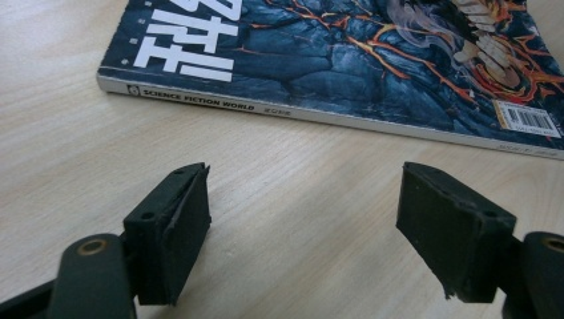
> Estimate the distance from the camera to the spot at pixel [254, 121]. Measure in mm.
132
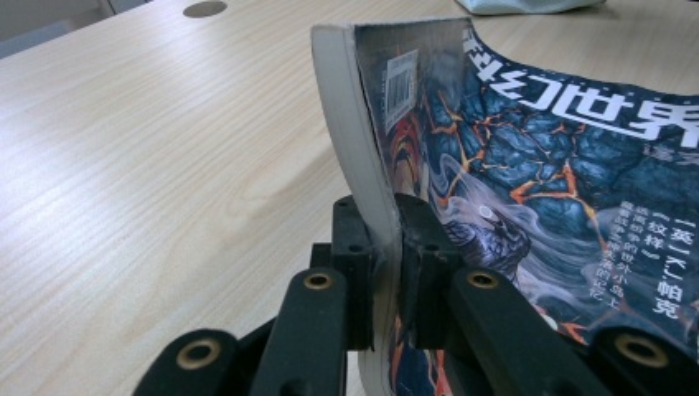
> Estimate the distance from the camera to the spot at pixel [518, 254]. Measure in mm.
158
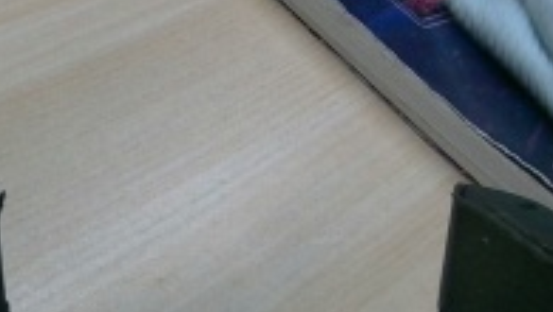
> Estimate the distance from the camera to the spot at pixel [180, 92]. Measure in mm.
161
